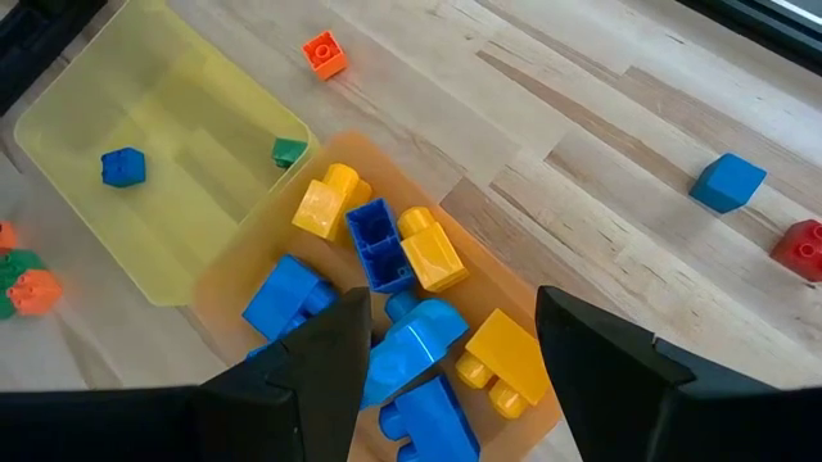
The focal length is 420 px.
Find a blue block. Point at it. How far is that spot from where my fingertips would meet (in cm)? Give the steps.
Where the fingertips would meet: pixel (460, 303), depth ≈ 10.9 cm
Blue block: pixel (727, 182), depth ≈ 29.7 cm
Forward = object depth - fingertip depth = 29.7 - 10.9 = 18.8 cm
Right of the fingertips ≈ 21.0 cm
Down from the fingertips ≈ -5.4 cm
Total distance = √(forward² + right² + down²) = √(18.8² + 21.0² + (-5.4)²) = 28.7 cm
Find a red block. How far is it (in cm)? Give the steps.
Location: (802, 247)
Edges: (795, 223), (795, 272)
Apparent size = 272 - 223 = 49 px
True size ≈ 3.5 cm
Depth = focal length × true size / apparent size = 420 × 3.5 / 49 = 30.0 cm
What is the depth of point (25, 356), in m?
0.416
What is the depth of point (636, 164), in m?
0.341
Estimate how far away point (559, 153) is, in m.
0.355
